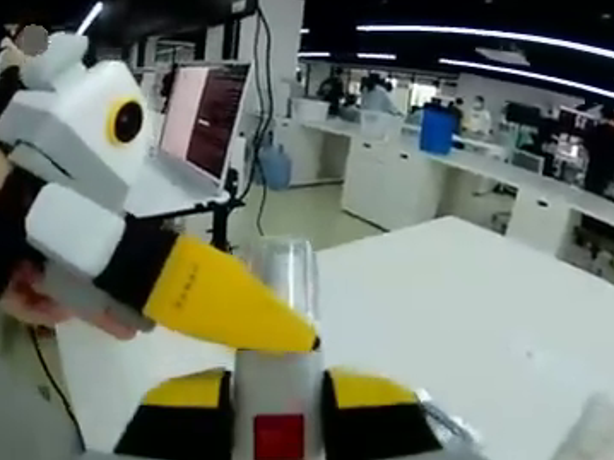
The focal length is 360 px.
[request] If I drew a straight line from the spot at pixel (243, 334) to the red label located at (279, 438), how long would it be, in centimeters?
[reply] ~3.4 cm
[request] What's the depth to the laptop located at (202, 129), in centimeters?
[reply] ~65.7 cm
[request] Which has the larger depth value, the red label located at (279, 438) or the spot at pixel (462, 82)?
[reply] The spot at pixel (462, 82)
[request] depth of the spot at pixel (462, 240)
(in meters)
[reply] ~0.965 m
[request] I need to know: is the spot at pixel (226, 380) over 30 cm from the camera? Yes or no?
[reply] No
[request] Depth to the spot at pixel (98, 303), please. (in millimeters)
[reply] ~118 mm
